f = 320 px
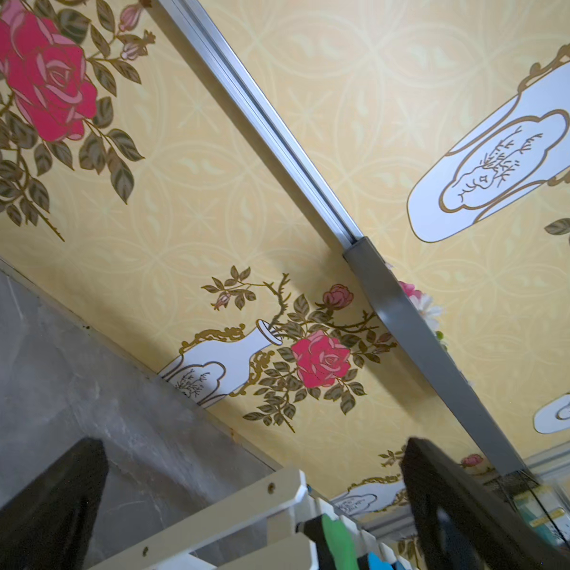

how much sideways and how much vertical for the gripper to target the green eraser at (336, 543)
Right: 0.050 m, down: 0.121 m.
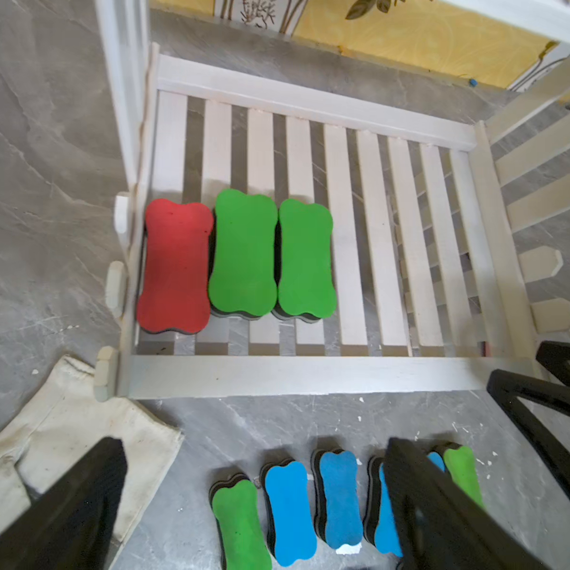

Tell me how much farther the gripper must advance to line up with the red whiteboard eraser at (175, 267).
0.091 m.
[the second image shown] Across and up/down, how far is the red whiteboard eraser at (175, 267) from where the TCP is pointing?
Left: 0.039 m, up: 0.016 m.
